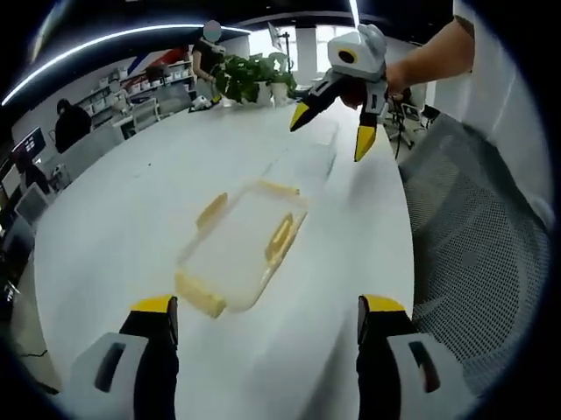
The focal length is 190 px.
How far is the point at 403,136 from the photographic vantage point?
2238mm

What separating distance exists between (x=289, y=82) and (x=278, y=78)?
0.058 m

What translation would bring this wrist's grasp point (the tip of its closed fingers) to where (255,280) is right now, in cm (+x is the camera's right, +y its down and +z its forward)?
(-1.9, 2.1, 5.9)

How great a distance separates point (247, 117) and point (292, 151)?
0.354 metres

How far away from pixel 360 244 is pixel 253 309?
0.144m

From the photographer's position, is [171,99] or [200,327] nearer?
[200,327]

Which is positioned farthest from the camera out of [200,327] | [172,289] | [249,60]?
[249,60]

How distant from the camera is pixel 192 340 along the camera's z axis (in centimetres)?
13.4

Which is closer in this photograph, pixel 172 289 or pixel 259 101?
pixel 172 289

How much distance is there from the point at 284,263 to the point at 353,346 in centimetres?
11.6

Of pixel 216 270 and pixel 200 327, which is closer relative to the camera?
pixel 200 327

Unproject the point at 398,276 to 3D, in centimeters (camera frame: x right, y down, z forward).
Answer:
(14.2, 7.4, 17.2)

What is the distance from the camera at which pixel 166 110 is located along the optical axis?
6.305 feet

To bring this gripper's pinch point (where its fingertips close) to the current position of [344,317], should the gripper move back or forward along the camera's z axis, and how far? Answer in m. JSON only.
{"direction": "forward", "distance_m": 0.025}

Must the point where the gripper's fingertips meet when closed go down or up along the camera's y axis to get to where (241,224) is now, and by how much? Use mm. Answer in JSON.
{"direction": "up", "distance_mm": 34}

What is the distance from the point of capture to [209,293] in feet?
0.548

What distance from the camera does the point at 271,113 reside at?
0.660 m

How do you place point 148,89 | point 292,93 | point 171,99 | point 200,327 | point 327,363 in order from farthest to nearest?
point 148,89
point 171,99
point 292,93
point 200,327
point 327,363

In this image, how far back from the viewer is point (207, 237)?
227 millimetres

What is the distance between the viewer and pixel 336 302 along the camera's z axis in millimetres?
161

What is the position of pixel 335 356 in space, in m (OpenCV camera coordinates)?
(0.053, 0.129, 0.121)

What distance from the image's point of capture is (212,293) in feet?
0.557

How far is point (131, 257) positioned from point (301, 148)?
1.297 ft

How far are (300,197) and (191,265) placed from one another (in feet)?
0.584

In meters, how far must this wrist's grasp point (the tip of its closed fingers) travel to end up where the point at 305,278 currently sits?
0.070

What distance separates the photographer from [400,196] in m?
0.271

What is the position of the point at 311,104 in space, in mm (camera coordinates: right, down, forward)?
(53, -161, 243)
